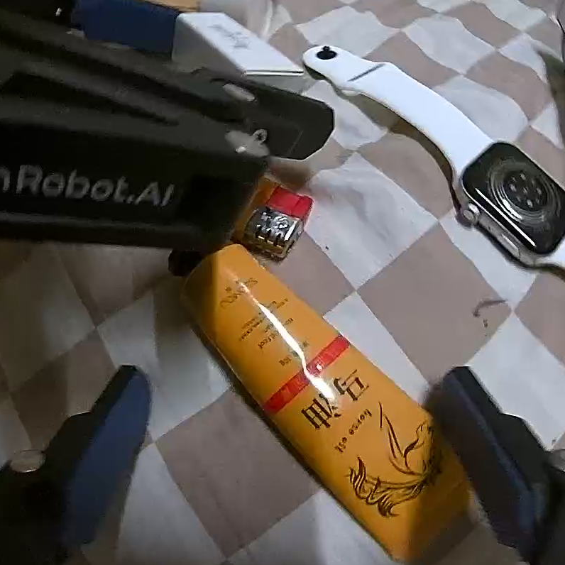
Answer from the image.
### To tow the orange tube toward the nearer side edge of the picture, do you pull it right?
yes

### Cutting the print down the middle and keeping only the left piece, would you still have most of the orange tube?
no

